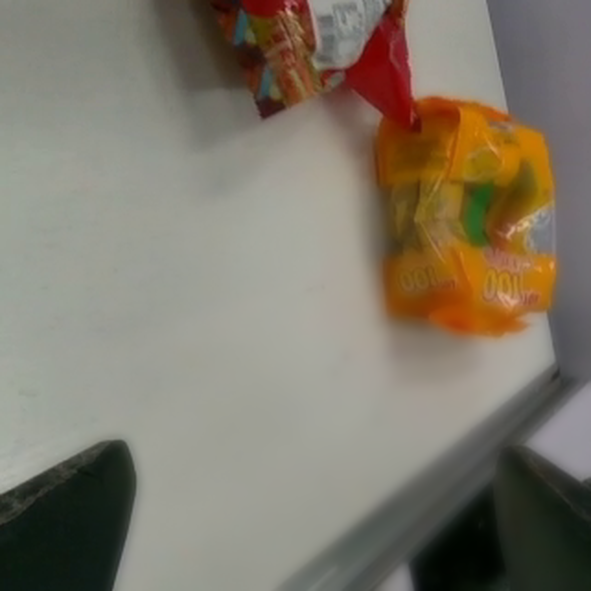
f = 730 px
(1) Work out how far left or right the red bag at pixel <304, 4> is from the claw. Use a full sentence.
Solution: Lining my fingers up with the red bag at pixel <304, 4> takes a sideways move of 1.2 cm to the left.
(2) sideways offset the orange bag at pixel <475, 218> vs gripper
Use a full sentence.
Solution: Relative to the jaws, the side-to-side position of the orange bag at pixel <475, 218> is 10.3 cm to the right.
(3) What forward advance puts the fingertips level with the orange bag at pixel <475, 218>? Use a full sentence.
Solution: The remaining forward travel before the fingers are even with the orange bag at pixel <475, 218> is 33.5 cm.
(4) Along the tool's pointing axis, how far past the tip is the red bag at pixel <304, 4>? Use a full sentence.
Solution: To be level with the red bag at pixel <304, 4>, the gripper must still advance 28.1 cm.
